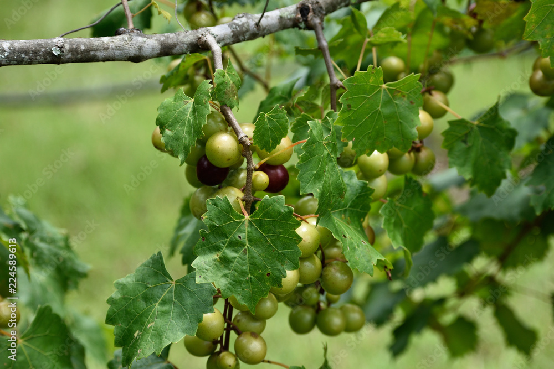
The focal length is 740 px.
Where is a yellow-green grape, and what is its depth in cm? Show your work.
Position in the image: (279, 156)
Edges: (260, 158), (292, 147)
Size in pixels = sqrt((292 - 260)^2 + (158 - 147)^2) = 34 px
Actual size: about 2.2 cm
Distance = focal length * actual size / size in pixels = 740 * 2.2 / 34 = 47.9 cm
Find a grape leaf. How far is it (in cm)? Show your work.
Position in the image: (247, 249)
Edges: (199, 282), (292, 213)
Size in pixels = sqrt((292 - 199)^2 + (282 - 213)^2) = 116 px
Actual size: about 6.9 cm
Distance = focal length * actual size / size in pixels = 740 * 6.9 / 116 = 44.0 cm
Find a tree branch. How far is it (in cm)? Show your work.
Position in the image: (231, 120)
Edges: (206, 32), (248, 213)
Size in pixels = sqrt((248 - 206)^2 + (213 - 32)^2) = 186 px
Actual size: about 11.5 cm
Distance = focal length * actual size / size in pixels = 740 * 11.5 / 186 = 45.8 cm
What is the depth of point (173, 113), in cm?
46.2
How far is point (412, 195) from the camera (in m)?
0.552
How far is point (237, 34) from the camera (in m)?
0.501
